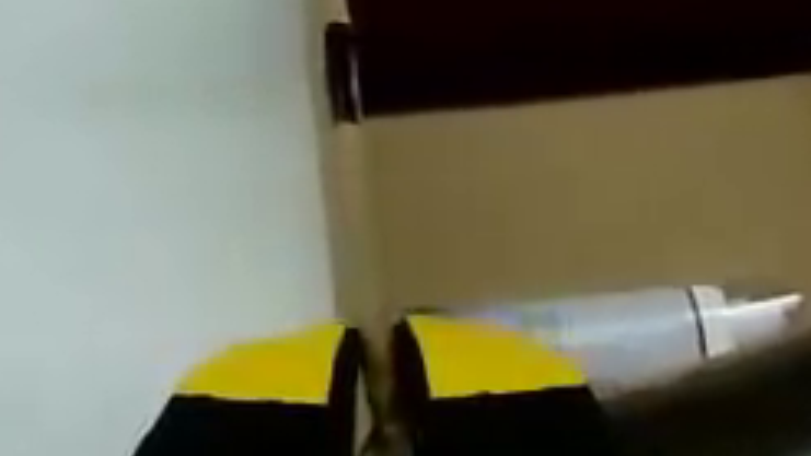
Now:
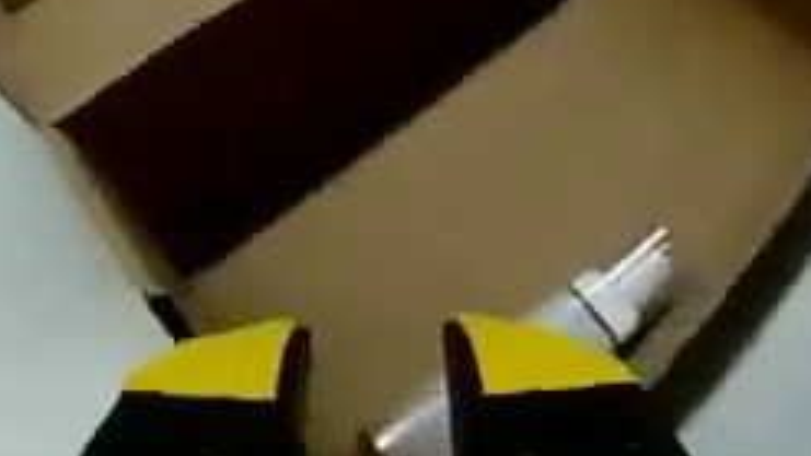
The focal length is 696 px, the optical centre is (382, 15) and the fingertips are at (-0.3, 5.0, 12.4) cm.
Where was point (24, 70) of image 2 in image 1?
out of view
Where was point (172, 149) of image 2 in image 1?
out of view
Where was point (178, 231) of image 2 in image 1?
[374, 66]
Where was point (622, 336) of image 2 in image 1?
[710, 361]
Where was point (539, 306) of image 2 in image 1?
[651, 295]
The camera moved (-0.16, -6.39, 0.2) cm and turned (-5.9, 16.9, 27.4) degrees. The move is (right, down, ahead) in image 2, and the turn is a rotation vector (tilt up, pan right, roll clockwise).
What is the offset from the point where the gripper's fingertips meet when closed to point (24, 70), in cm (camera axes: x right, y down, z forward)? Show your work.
Same point in image 1: out of view, so can't triangulate
Depth by eye ≈ 21.7 cm
Right of the camera ≈ -12.3 cm
Down from the camera ≈ 1.9 cm
Offset = (right, down, depth) - fingertips = (-12.3, 1.9, 21.7) - (-0.3, 5.0, 12.4) = (-12.0, -3.1, 9.3) cm
Would the fingertips close on that exact spot? no
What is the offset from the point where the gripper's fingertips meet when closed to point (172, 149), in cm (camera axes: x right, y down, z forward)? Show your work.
Same point in image 1: out of view, so can't triangulate
Depth by eye ≈ 21.1 cm
Right of the camera ≈ -6.7 cm
Down from the camera ≈ 4.3 cm
Offset = (right, down, depth) - fingertips = (-6.7, 4.3, 21.1) - (-0.3, 5.0, 12.4) = (-6.4, -0.7, 8.7) cm
Would the fingertips close on that exact spot? no
